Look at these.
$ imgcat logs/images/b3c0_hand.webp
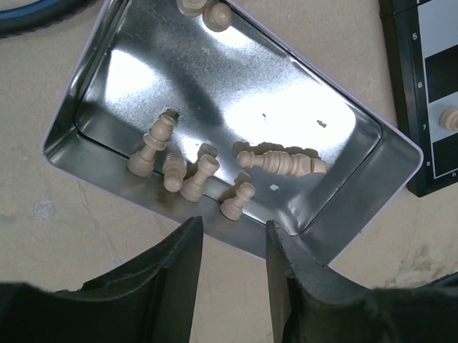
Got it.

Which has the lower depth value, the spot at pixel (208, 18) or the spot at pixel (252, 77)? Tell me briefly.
The spot at pixel (208, 18) is closest.
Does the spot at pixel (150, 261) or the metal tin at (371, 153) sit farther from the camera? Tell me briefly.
The metal tin at (371, 153) is deeper.
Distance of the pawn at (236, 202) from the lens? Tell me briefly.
Its depth is about 8.8 inches.
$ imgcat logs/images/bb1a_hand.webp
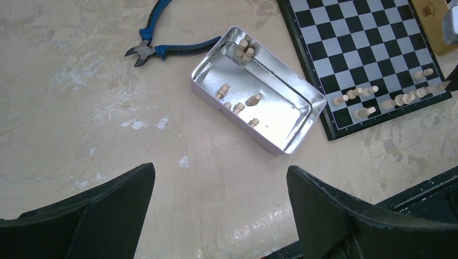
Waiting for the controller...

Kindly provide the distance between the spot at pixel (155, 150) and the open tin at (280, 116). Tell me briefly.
Estimated: 8.3 inches.
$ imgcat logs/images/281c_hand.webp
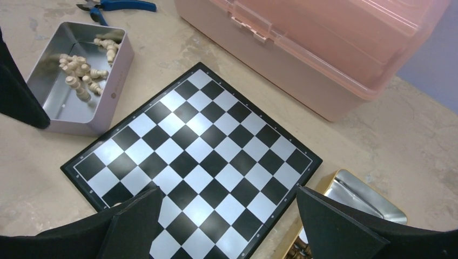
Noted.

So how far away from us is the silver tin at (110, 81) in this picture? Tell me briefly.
Close to 14.7 inches.
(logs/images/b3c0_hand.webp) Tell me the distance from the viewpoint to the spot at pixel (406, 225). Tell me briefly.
It's about 10.6 inches away.
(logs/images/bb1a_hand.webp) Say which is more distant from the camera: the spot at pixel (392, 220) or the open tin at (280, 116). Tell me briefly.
Probably the open tin at (280, 116).
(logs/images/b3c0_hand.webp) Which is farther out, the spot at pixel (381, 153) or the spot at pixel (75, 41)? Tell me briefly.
That's the spot at pixel (381, 153).
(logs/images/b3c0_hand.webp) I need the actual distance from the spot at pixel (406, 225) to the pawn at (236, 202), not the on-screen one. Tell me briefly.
Close to 6.5 inches.
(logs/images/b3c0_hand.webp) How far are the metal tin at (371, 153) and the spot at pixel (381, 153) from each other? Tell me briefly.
The distance is about 0.4 inches.
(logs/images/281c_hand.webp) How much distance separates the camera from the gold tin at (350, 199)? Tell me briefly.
14.3 inches or so.
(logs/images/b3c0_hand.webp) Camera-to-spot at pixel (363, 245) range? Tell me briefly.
The depth is 10.9 inches.
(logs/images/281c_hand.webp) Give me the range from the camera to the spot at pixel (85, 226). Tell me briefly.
The depth is 3.0 inches.
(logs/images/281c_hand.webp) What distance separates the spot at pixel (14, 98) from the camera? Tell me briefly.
Maybe 7.7 inches.
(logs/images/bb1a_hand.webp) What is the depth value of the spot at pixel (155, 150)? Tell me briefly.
Maybe 14.1 inches.
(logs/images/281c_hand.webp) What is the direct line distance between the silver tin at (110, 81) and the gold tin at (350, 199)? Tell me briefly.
Roughly 16.7 inches.
